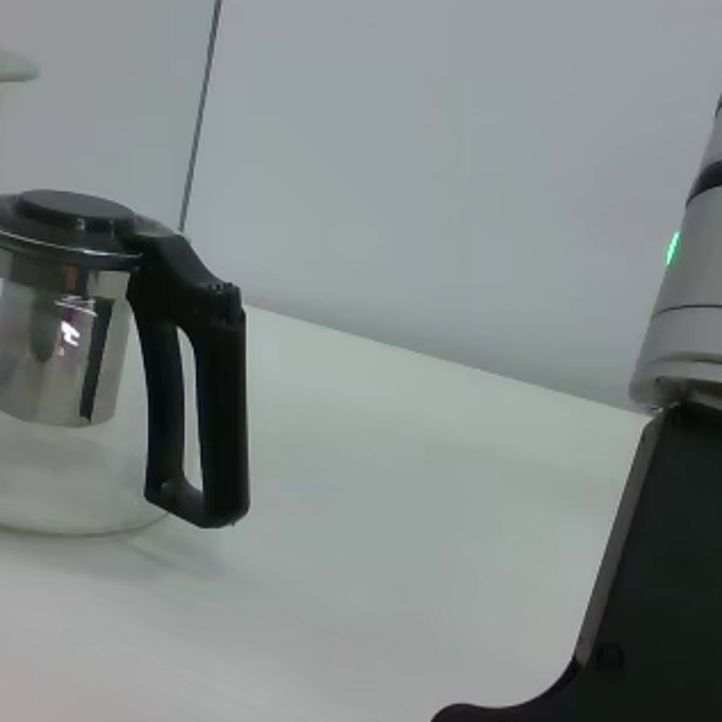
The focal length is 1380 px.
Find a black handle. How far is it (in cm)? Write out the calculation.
Position in the image: (176, 297)
Opposite edges: (181, 238), (204, 526)
Apparent size = √((204 - 181)² + (526 - 238)²) = 289 px
True size ≈ 11.0 cm
Depth = focal length × true size / apparent size = 1380 × 11.0 / 289 = 52.5 cm
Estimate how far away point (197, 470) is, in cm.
57.3
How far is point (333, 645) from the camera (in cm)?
49.6
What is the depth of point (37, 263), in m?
0.509
